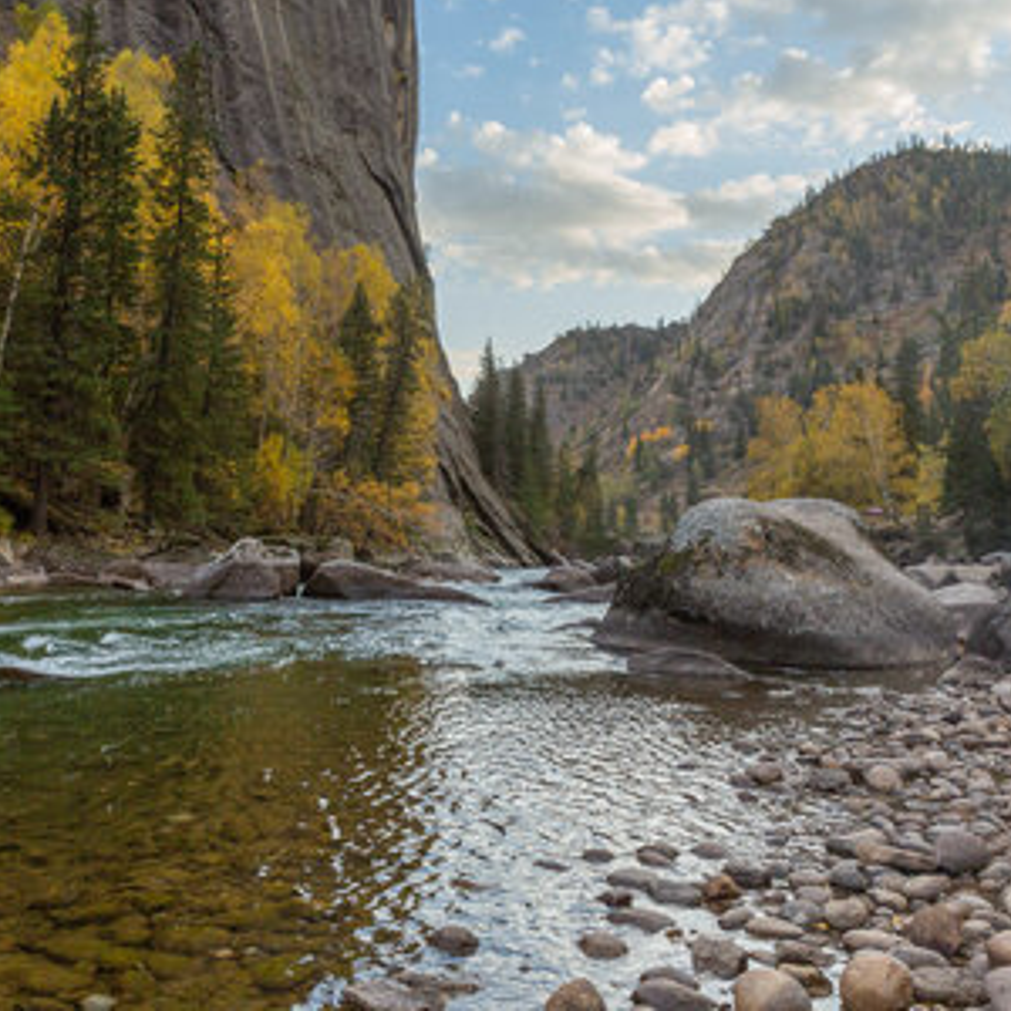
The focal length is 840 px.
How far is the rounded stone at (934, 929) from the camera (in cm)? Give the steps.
Edges: (905, 929), (963, 929)
Actual size ≈ 24.3 cm
Size in the image = 963 - 905 = 58 px
Distance = focal length · actual size / size in the image = 840 · 24.3 / 58 = 351.9 cm
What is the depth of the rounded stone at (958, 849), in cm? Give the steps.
Edges: (933, 851), (991, 851)
Actual size ≈ 30.6 cm
Size in the image = 991 - 933 = 58 px
Distance = focal length · actual size / size in the image = 840 · 30.6 / 58 = 443.2 cm
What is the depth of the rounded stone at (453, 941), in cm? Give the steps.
Edges: (426, 936), (479, 945)
Actual size ≈ 22.2 cm
Size in the image = √((479 - 426)² + (945 - 936)²) = 54 px
Distance = focal length · actual size / size in the image = 840 · 22.2 / 54 = 345.3 cm
